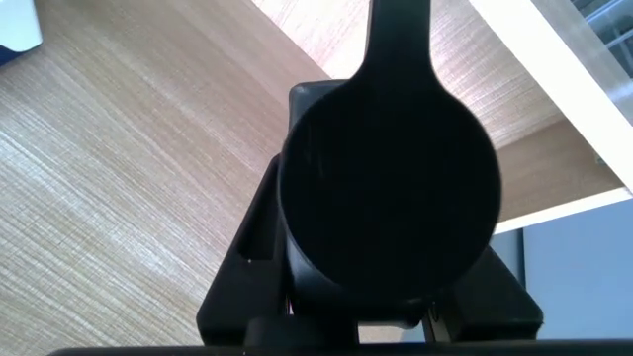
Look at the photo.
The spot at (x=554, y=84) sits 0.151 m from the camera.
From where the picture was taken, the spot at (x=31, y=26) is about 0.255 m away.
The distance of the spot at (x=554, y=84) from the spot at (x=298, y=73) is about 0.299 m.
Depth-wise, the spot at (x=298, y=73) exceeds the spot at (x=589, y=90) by 0.257 m.
